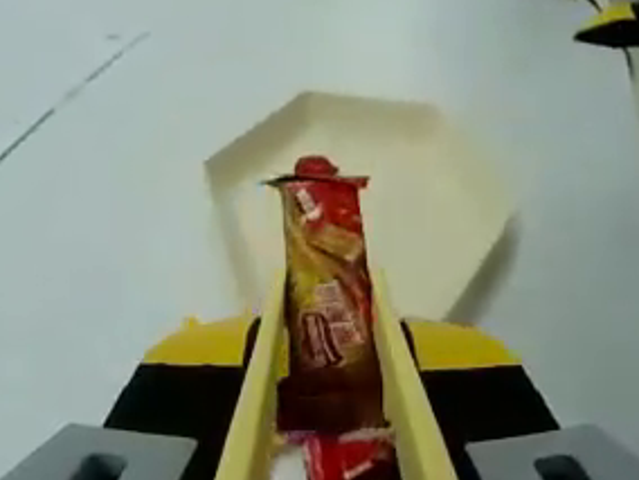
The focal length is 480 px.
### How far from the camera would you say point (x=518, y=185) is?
14.4 in

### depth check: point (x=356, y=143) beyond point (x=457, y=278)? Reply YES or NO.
YES

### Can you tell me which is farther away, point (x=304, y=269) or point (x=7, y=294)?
point (x=7, y=294)

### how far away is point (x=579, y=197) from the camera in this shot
14.1 in

